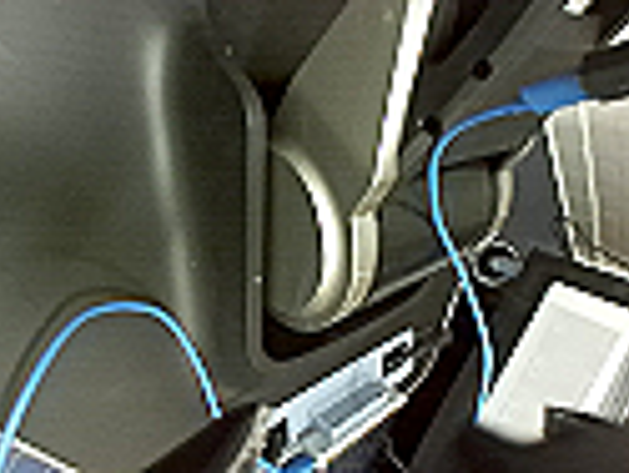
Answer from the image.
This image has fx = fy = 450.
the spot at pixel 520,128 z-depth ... 27 centimeters
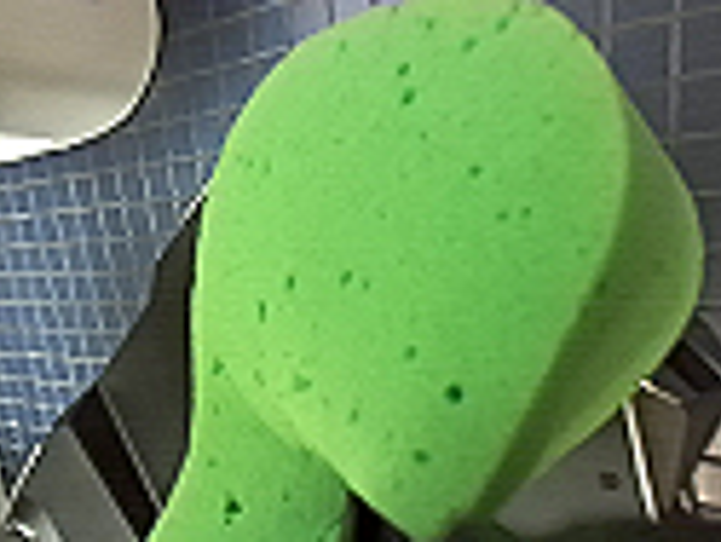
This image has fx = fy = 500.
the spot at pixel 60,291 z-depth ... 82 centimeters
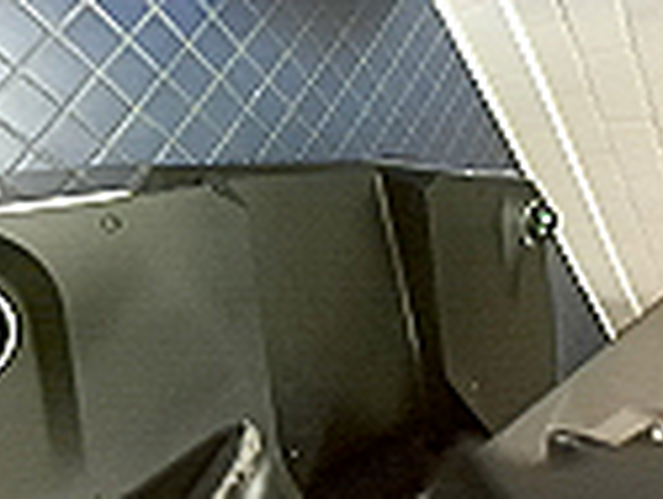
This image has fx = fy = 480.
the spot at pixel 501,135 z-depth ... 105 centimeters
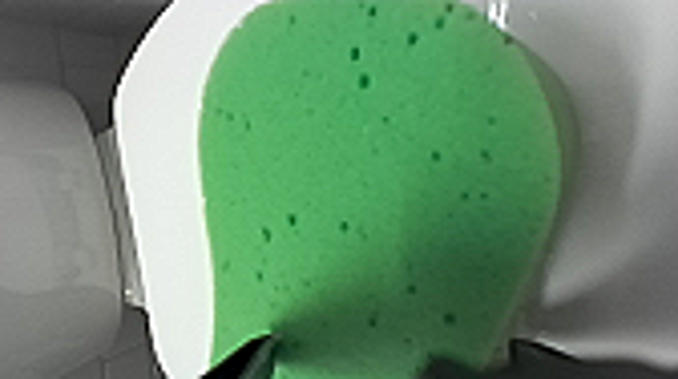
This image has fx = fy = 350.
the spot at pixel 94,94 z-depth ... 56 centimeters
